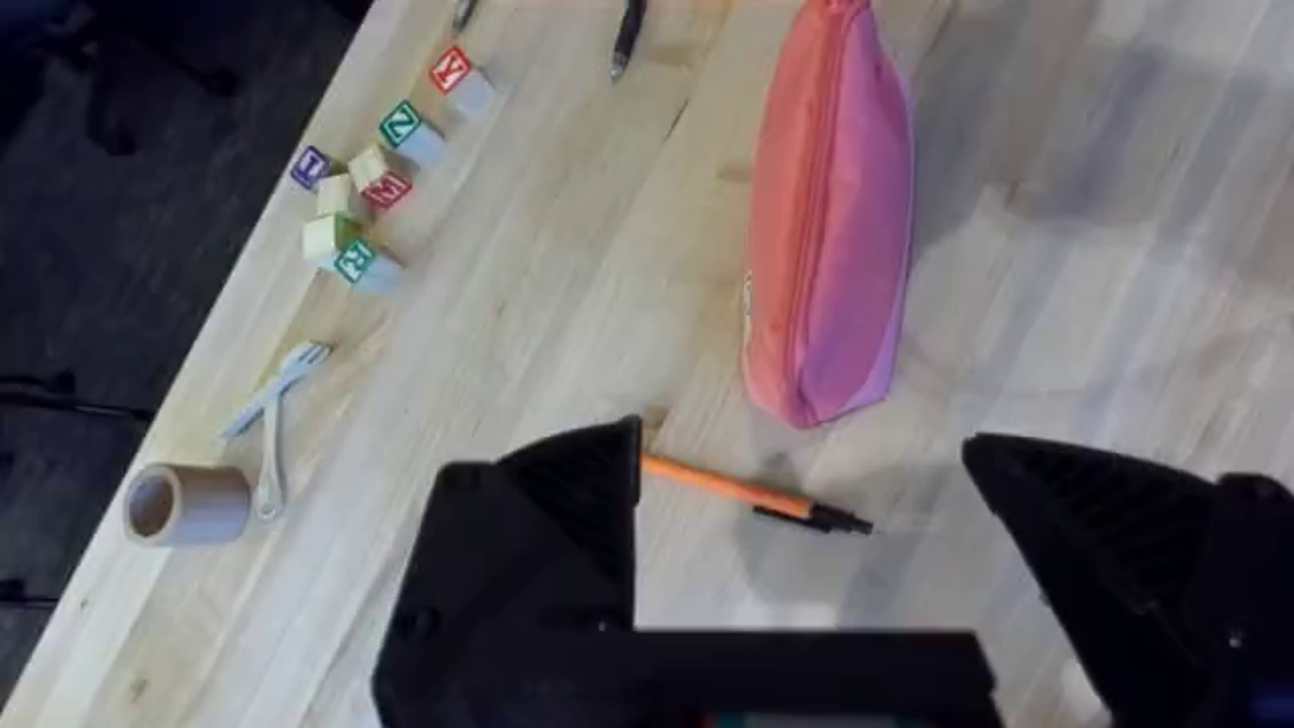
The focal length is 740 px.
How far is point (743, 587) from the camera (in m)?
0.419
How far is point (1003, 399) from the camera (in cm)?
38.8
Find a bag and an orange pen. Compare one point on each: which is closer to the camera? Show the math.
Bag: at (829, 241), depth ≈ 35.2 cm
Orange pen: at (789, 506), depth ≈ 40.9 cm
Depths: 35.2 < 40.9
Answer: bag
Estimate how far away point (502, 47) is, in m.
0.557
